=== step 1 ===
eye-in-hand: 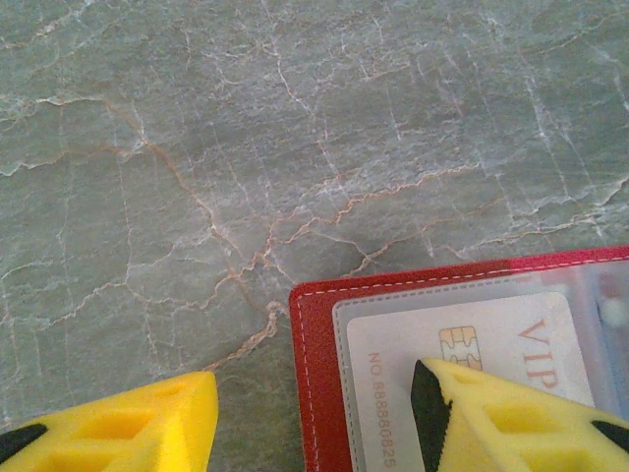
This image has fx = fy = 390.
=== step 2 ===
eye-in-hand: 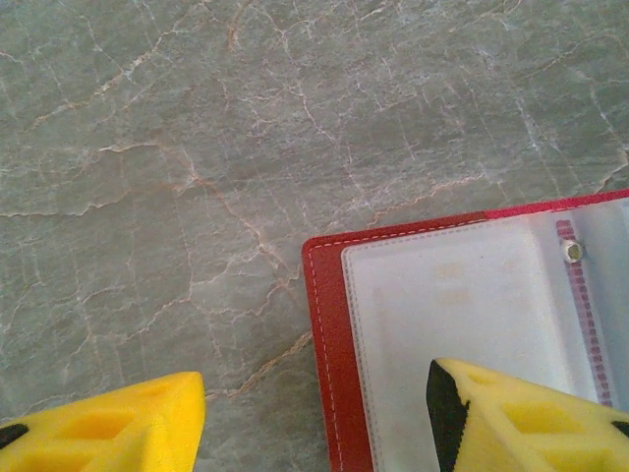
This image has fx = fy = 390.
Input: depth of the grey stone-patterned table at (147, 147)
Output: 5.7 in
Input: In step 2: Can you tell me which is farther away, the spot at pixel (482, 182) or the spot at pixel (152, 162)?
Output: the spot at pixel (152, 162)
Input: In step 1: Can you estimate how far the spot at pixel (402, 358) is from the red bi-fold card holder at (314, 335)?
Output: 0.9 in
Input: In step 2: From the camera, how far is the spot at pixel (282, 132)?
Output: 5.4 in
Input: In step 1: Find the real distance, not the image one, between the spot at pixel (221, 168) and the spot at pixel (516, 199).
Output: 3.2 in
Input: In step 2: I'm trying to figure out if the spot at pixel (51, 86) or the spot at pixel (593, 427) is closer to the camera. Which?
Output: the spot at pixel (593, 427)
